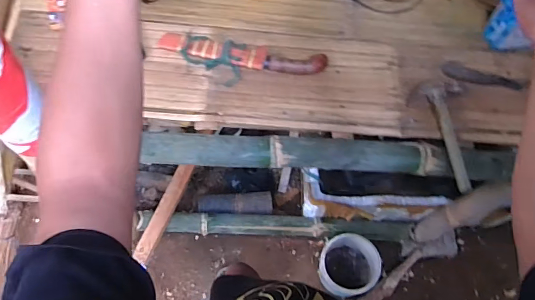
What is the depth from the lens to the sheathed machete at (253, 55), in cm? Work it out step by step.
Opposite edges: (157, 46), (324, 70)
True size across the line of sight ≈ 37.5 cm
Apparent size = sqrt((324 - 157)^2 + (70 - 46)^2) = 169 px
Focal length ≈ 410 px
Depth = focal length * true size / apparent size = 410 * 37.5 / 169 = 91.0 cm
